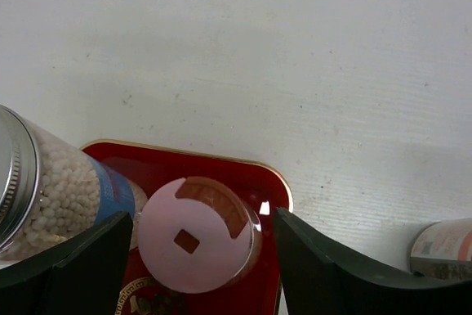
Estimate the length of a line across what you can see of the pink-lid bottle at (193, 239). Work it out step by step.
True size ≈ 4.6 cm
Edges: (156, 278), (237, 196)
Size in pixels = √((237 − 156)² + (278 − 196)²) = 115 px
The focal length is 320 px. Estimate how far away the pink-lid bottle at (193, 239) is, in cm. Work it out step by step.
Depth = focal length × true size ÷ size in pixels = 320 × 4.6 ÷ 115 = 12.8 cm
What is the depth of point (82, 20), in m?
0.292
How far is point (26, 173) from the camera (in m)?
0.102
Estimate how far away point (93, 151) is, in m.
0.243
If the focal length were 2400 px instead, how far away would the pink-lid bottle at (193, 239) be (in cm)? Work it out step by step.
Depth = focal length × true size ÷ size in pixels = 2400 × 4.6 ÷ 115 = 96.0 cm
